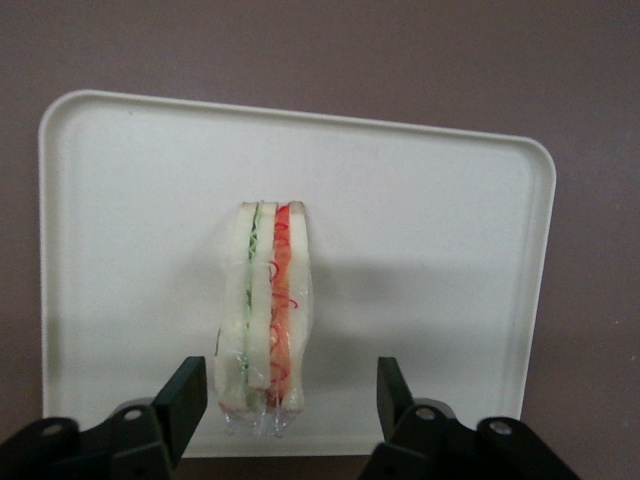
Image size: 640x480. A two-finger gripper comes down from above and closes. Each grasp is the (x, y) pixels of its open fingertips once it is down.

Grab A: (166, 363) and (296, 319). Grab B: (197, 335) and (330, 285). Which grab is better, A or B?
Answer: B

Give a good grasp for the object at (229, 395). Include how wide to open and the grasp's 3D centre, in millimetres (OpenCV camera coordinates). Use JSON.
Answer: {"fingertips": [[204, 302], [328, 310]], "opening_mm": 74, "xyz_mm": [-33, 37, 232]}

